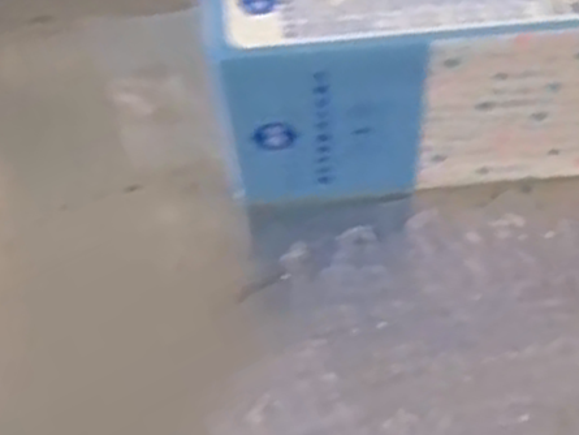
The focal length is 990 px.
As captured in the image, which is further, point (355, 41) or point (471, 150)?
point (471, 150)

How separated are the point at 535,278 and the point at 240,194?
21.0cm

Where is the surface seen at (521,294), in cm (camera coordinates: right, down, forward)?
(15.4, 5.1, 64.8)

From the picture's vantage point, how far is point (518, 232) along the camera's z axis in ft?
2.204

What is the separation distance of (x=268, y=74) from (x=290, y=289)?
0.503 feet

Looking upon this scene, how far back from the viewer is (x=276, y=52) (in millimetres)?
585

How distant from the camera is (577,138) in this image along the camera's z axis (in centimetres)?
66.4

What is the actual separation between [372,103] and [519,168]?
0.436 ft

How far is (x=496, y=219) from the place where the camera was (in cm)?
67.3

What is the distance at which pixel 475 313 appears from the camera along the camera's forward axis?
0.639 meters

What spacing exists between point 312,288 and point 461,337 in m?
0.105

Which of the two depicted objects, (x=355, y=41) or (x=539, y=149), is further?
(x=539, y=149)

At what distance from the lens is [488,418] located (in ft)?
1.978

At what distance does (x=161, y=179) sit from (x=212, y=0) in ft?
0.533

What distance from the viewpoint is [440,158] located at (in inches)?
26.90

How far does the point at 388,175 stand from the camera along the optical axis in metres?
0.678

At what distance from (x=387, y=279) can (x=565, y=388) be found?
13.6 centimetres

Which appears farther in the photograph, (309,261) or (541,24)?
(309,261)

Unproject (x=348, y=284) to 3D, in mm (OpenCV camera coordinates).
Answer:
(39, 45, 657)

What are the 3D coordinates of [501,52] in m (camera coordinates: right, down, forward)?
(0.127, -0.099, 0.592)

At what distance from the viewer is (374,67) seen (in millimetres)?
594
